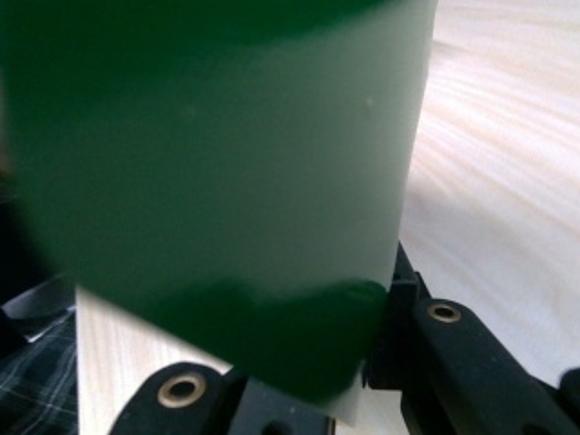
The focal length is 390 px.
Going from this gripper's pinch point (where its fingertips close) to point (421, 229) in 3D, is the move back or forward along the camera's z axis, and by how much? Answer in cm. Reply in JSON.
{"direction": "forward", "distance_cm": 13.3}

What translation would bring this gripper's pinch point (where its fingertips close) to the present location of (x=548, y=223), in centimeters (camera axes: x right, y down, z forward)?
(13.3, -0.5, 10.5)

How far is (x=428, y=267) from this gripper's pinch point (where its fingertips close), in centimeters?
13.1

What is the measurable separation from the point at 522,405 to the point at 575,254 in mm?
191

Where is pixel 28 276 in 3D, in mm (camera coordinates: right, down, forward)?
(-702, 159, 1091)

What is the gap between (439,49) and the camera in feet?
1.306

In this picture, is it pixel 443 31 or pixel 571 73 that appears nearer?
pixel 571 73

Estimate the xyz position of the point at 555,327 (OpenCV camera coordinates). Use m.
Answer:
(0.126, 0.052, 0.178)

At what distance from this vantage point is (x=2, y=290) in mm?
1090

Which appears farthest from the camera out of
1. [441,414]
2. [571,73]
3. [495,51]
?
[495,51]

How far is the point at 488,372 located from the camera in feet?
0.187

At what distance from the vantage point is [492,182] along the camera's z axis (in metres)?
0.252

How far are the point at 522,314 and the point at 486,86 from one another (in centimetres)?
22.1

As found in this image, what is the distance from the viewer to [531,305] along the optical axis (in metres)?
0.189

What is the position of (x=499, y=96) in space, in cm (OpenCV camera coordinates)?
(17.2, -9.9, 31.2)

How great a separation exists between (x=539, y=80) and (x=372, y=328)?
0.329 meters

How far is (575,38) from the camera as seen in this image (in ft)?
1.103

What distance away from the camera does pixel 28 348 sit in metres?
0.365

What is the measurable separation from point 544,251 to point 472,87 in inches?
7.24

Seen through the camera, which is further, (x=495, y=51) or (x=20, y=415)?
(x=495, y=51)

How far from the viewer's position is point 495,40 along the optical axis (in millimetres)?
377

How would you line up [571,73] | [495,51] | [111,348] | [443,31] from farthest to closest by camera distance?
[443,31]
[495,51]
[571,73]
[111,348]

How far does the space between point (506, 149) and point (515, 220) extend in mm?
67

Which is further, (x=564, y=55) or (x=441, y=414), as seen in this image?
(x=564, y=55)

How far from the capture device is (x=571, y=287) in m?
0.188

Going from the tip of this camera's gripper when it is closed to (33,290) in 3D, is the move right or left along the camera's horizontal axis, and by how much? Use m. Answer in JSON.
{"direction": "left", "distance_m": 0.744}

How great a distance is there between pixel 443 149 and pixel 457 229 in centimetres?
8.1
